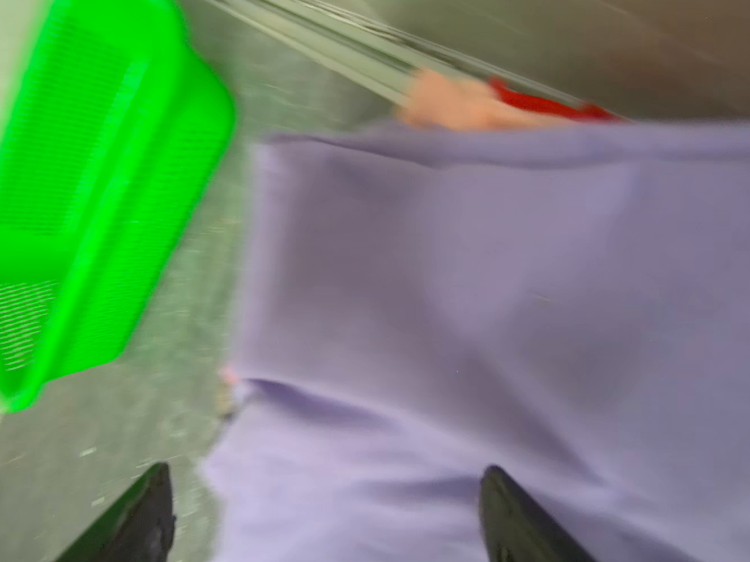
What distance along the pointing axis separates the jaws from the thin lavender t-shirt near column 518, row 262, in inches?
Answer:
1.9 in
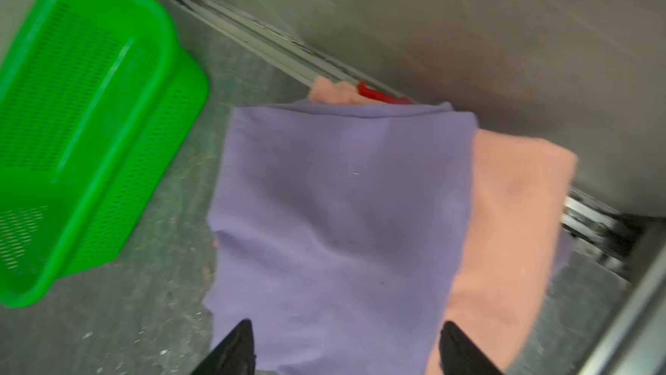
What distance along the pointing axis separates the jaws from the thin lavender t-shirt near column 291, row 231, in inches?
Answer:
3.2 in
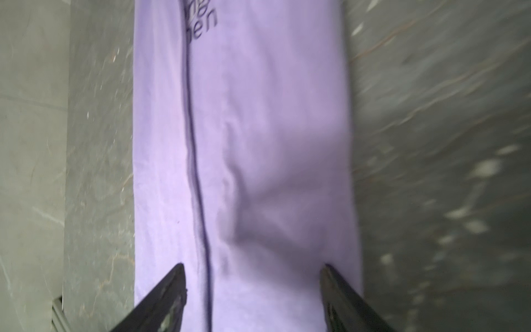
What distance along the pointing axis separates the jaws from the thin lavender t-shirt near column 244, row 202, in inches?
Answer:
1.4 in
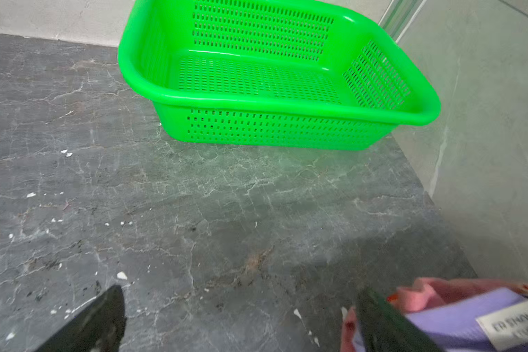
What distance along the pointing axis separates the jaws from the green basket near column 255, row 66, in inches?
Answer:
15.0 in
